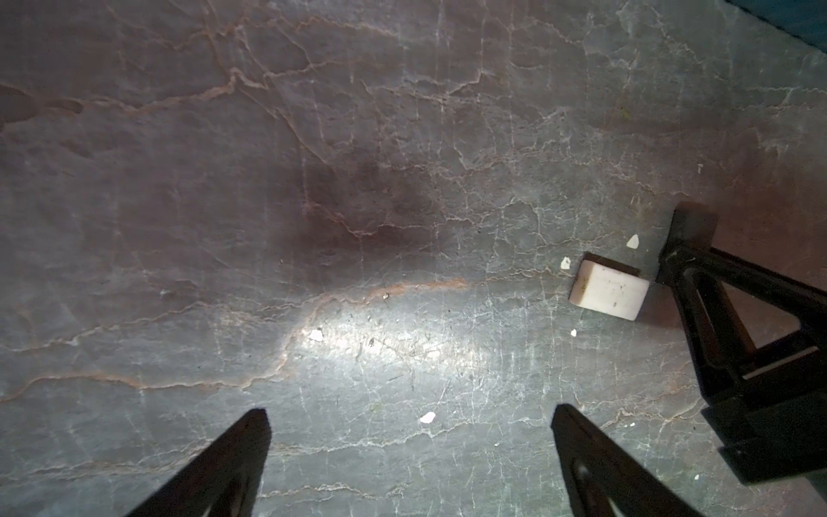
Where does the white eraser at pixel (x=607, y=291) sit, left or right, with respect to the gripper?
right
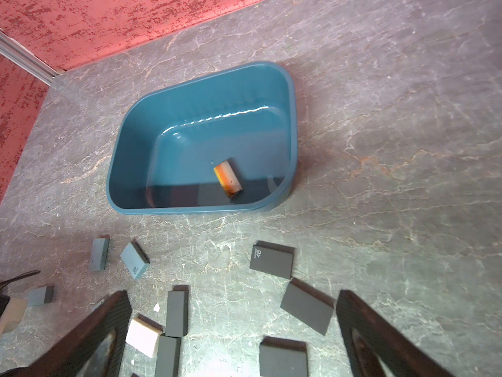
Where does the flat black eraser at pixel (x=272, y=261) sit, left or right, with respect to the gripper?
right
